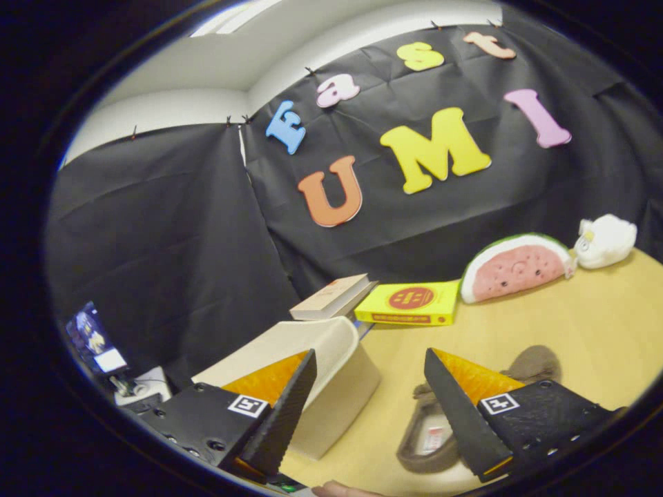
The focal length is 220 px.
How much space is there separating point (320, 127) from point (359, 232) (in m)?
0.660

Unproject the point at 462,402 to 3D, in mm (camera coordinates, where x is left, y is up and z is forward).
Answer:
(-53, -80, 62)

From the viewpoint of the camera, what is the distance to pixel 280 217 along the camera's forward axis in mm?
1206

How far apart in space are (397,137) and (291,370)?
938 mm

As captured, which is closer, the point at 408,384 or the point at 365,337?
the point at 408,384

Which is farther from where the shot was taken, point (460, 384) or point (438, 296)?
point (438, 296)

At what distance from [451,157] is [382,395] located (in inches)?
33.84

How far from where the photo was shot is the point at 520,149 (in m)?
0.490

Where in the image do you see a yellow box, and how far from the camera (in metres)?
(411, 304), 0.517 metres

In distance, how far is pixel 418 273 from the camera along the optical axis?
851 mm

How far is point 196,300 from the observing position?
2.892 feet

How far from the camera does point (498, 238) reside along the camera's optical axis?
0.633 m

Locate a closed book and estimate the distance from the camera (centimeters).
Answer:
(332, 296), 67.1 centimeters

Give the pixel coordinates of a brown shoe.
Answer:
(429,431)

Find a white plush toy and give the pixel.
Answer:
[605, 238]

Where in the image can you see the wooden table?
[605,325]

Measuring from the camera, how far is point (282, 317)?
1.119 meters

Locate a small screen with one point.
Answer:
[94, 338]

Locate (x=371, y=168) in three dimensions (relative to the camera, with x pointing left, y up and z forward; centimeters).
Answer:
(-15.5, 38.9, 87.9)

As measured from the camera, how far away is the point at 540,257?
0.336 metres

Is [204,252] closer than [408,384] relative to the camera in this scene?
No

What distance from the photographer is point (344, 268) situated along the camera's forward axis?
105.1cm

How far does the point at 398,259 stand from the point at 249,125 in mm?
1473
